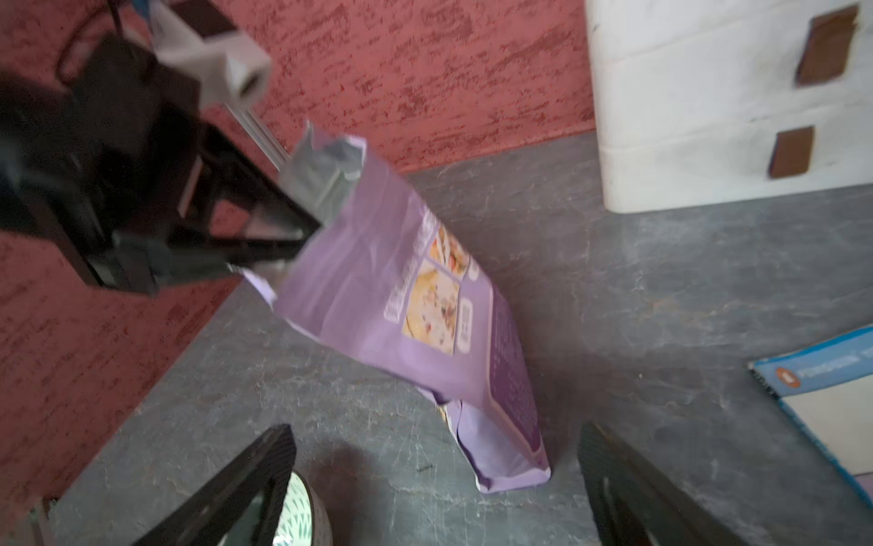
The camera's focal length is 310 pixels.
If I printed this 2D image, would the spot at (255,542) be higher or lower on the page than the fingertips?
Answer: In the 2D image, the spot at (255,542) appears lower than the fingertips.
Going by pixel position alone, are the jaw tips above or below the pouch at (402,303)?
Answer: In the shot, the jaw tips are below the pouch at (402,303).
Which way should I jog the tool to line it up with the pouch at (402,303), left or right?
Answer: Pretty sure it's left.
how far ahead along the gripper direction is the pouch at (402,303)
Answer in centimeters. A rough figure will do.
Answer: 6 centimetres more.
